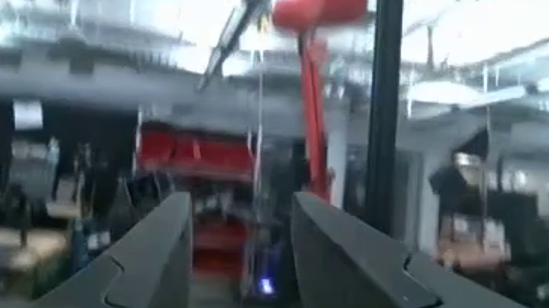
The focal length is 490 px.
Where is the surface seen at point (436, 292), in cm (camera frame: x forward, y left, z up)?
(6.8, -2.0, -1.8)

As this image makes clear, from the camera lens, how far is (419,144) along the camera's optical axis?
14.418 feet

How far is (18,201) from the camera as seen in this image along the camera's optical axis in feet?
8.738

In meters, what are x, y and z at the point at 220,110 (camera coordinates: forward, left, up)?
(4.420, 0.503, 0.392)

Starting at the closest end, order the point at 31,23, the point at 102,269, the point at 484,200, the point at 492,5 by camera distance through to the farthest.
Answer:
the point at 102,269
the point at 492,5
the point at 31,23
the point at 484,200

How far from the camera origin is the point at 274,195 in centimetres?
444.4

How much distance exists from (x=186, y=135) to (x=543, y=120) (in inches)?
121.80

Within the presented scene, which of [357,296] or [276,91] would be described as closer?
[357,296]

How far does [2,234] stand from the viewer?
2.296 metres

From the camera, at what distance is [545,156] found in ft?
14.833

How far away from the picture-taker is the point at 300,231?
10.0 centimetres

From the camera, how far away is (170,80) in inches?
170.63

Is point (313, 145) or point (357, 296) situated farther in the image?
point (313, 145)

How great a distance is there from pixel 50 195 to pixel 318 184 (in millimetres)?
3804

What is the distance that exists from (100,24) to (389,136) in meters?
3.675

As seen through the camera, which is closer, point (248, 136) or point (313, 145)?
point (313, 145)

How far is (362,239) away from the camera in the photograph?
3.28 inches

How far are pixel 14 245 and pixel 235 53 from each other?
2.608 meters

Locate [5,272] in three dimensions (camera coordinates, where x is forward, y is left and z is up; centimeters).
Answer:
(204.7, 119.6, -53.3)

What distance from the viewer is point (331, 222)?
0.091 metres

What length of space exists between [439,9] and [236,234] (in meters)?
2.382

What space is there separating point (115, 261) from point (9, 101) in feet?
14.972

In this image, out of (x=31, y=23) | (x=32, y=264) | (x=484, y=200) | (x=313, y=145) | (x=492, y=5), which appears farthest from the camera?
(x=484, y=200)
